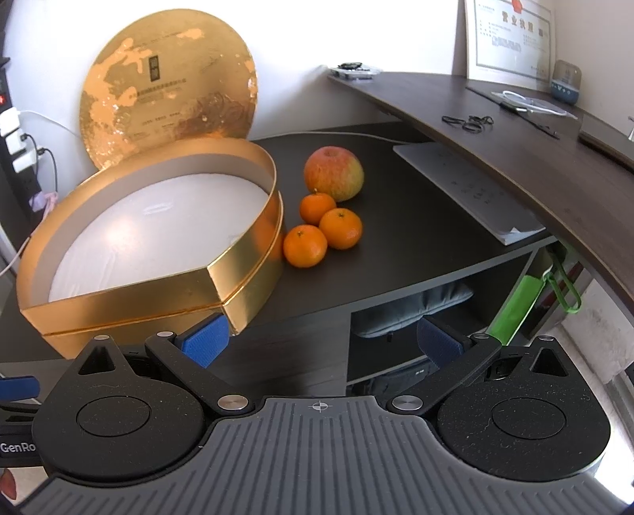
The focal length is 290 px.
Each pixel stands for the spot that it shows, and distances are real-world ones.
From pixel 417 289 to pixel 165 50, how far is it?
1.829 feet

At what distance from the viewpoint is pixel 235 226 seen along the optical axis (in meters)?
0.354

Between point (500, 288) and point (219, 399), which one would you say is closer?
point (219, 399)

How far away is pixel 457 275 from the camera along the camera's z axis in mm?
316

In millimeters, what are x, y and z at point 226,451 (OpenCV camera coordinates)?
(-18, 36, 42)

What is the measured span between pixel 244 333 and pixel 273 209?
122 mm

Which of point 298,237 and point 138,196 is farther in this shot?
point 138,196

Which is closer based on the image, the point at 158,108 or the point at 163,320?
the point at 163,320

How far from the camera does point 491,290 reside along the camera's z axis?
518mm

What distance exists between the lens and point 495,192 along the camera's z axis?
41.7 centimetres

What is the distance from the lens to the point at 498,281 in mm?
496

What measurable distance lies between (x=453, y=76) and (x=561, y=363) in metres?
0.761

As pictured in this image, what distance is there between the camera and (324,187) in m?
0.377

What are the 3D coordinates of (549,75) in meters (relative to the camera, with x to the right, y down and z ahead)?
(0.722, -0.563, 0.609)

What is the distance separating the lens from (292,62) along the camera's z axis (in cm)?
52.5

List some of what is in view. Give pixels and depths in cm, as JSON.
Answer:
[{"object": "counter", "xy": [396, 246], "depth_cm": 34.0}]

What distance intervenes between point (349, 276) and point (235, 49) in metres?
0.430

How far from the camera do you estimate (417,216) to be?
38.2 cm
